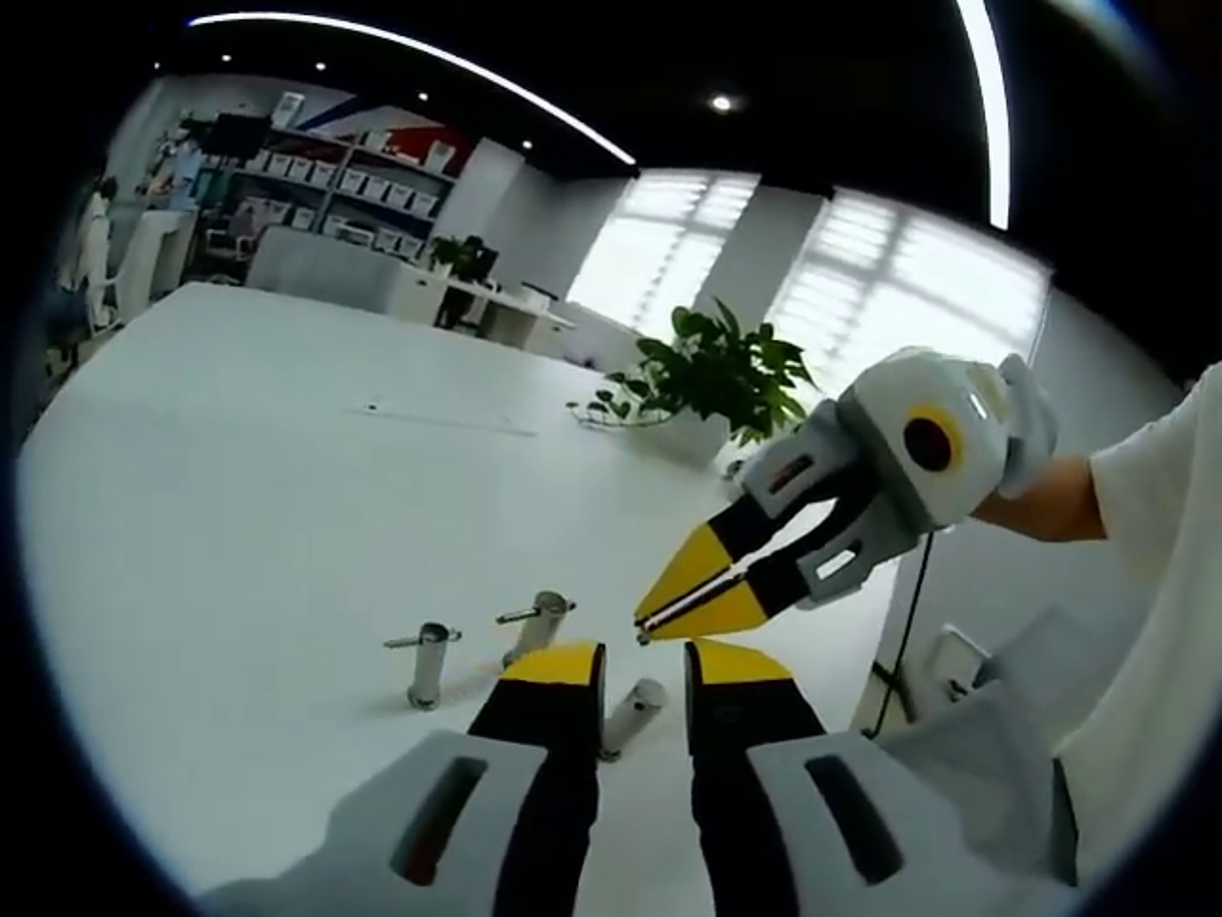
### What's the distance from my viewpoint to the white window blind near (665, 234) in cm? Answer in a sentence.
It's roughly 336.2 centimeters from the lens.

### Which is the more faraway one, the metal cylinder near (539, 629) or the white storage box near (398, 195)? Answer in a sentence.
The white storage box is the farther one.

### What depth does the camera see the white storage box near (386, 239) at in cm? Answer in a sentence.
I'd estimate 358.2 centimeters.

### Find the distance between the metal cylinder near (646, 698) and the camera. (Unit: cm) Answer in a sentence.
I'd say 17.6 centimeters.

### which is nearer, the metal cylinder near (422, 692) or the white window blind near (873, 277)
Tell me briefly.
The metal cylinder, I think.

